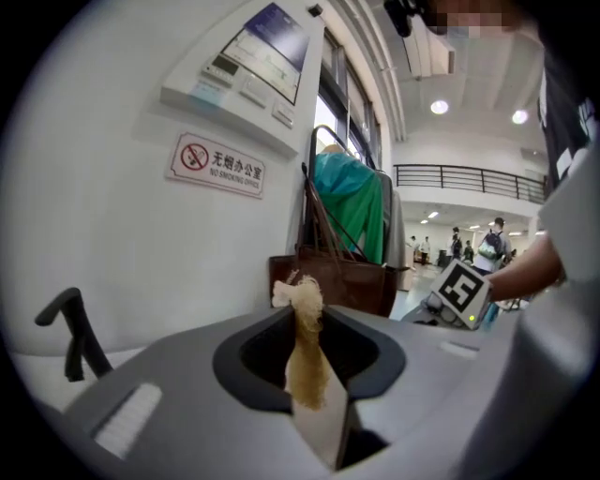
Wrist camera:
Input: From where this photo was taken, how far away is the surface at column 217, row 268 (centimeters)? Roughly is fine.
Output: 32cm.
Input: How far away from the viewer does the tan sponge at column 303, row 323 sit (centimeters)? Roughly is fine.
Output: 10cm.
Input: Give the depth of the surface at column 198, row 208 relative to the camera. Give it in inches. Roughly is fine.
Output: 11in.
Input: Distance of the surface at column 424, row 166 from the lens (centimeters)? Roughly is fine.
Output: 318cm.
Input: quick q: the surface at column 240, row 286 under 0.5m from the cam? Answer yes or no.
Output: Yes.
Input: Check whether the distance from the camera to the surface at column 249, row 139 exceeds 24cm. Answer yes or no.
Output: Yes.
